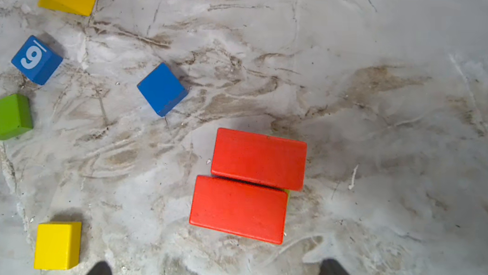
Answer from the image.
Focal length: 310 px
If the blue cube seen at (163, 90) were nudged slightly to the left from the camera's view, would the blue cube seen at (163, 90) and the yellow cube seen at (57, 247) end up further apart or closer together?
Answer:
closer together
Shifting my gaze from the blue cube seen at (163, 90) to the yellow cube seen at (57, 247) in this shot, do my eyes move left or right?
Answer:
left
